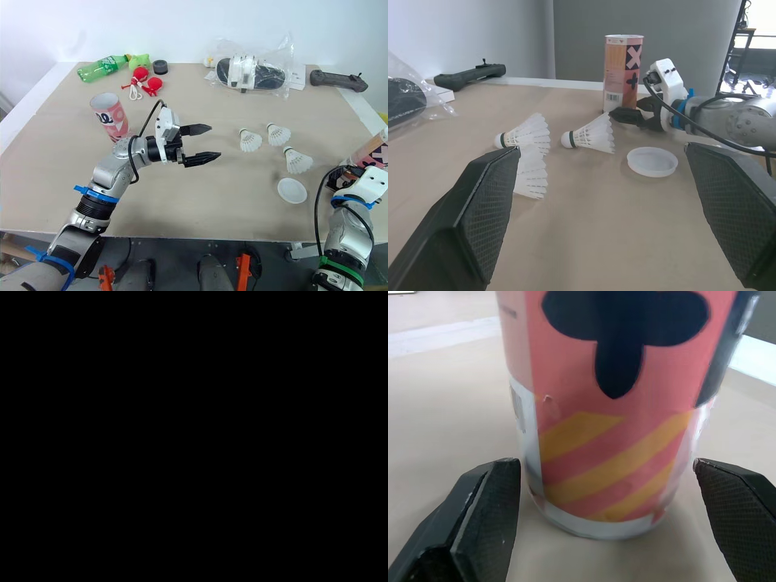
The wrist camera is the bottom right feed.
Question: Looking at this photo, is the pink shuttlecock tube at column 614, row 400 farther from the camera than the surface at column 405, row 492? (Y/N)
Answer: N

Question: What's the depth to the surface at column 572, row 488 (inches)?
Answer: 3.2 in

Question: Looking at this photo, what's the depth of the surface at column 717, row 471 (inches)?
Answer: 3.3 in

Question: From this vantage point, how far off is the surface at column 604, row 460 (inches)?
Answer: 2.8 in

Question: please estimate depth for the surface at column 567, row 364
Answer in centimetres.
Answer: 6.1 cm

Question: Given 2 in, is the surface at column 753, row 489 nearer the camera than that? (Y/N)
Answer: N

